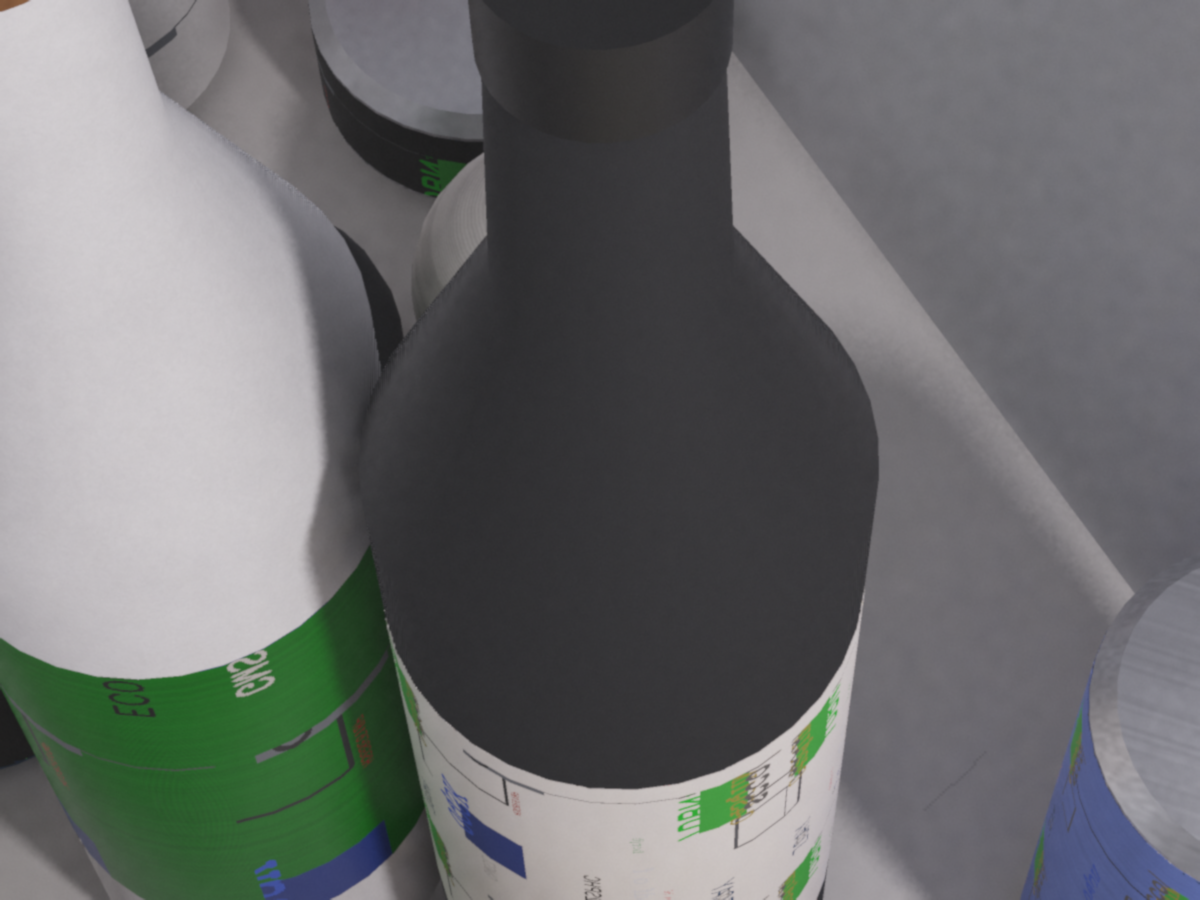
How far does the camera sit from the spot at pixel (1034, 127), in cm?
The camera is 53.4 cm from the spot at pixel (1034, 127).

What distance is the spot at pixel (402, 82) from the camera at, in cm?
Close to 62.4 cm.

How far into the scene is the spot at pixel (202, 784), counting from the camera, in cm?
Somewhere near 46.4 cm.

How much further from the lens than the spot at pixel (826, 358) is the spot at pixel (1161, 565), in cm?
18.7 cm farther.

